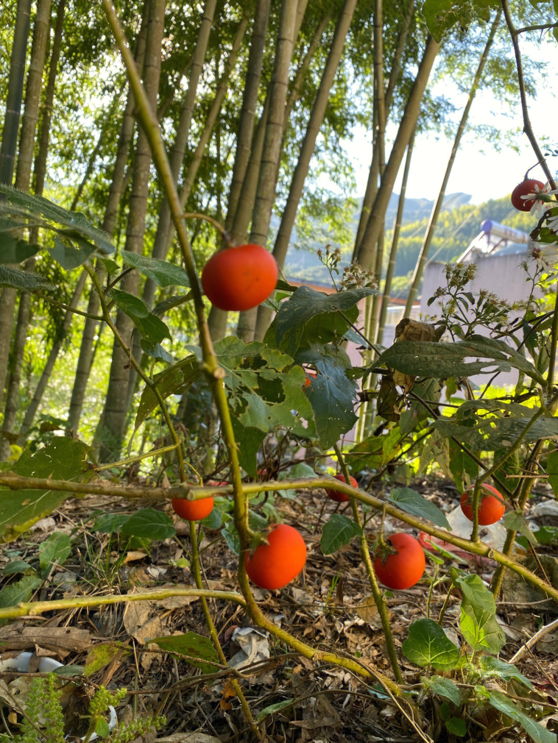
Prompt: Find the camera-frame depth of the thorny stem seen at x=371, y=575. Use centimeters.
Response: 38.7

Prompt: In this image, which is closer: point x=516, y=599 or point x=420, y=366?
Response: point x=420, y=366

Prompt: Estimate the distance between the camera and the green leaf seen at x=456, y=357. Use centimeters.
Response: 37.6

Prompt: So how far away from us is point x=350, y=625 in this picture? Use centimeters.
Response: 43.4

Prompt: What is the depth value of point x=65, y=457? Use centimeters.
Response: 37.5

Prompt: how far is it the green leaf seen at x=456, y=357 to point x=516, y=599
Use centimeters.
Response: 18.3

